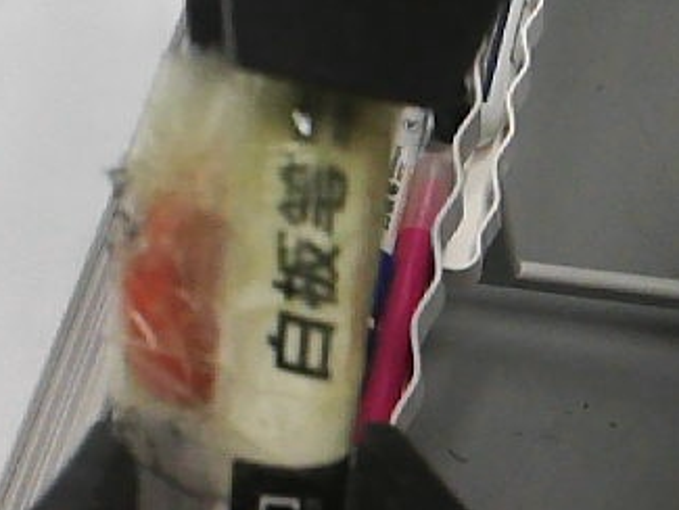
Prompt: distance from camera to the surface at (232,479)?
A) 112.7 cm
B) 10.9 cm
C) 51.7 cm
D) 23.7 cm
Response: B) 10.9 cm

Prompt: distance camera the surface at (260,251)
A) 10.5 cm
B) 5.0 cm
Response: A) 10.5 cm

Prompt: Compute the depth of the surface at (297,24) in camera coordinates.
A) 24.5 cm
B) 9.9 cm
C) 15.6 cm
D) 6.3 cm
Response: B) 9.9 cm

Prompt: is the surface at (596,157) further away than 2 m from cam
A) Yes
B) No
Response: B) No

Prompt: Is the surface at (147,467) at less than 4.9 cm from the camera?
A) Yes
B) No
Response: B) No

